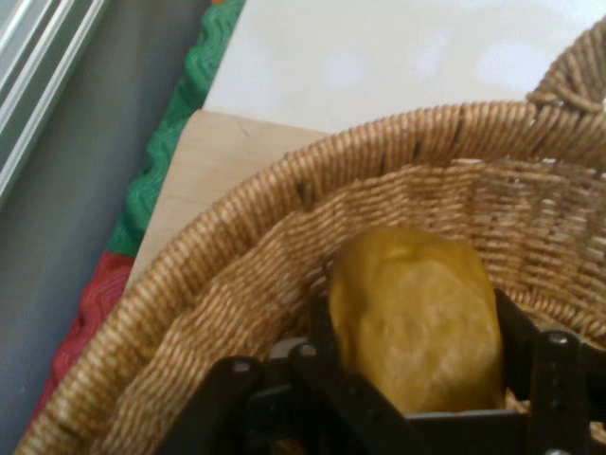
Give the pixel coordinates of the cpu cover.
I don't see any cpu cover in this image.

Can you see a yellow vegetable? Answer yes or no.
Yes.

Estimate the true distance between the basket wall @ 285,179 and pixel 68,382. A rough figure will do. Reply in plain English.
The Euclidean distance from the basket wall @ 285,179 to pixel 68,382 measures 8 cm.

